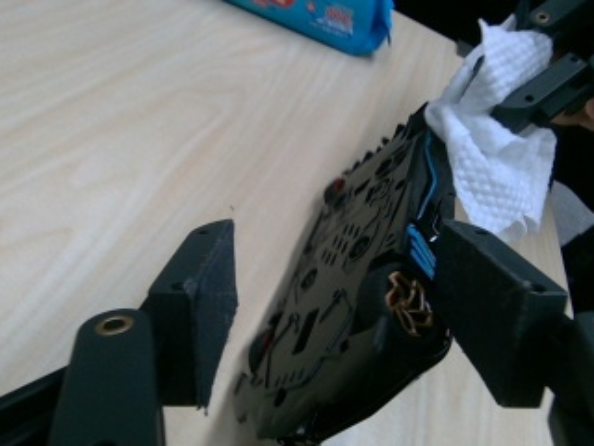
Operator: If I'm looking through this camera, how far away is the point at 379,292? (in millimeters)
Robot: 90 millimetres
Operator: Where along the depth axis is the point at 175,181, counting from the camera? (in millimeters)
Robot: 189 millimetres
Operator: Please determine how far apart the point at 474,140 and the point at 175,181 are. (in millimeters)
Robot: 129 millimetres
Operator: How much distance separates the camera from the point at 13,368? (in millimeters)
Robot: 120 millimetres
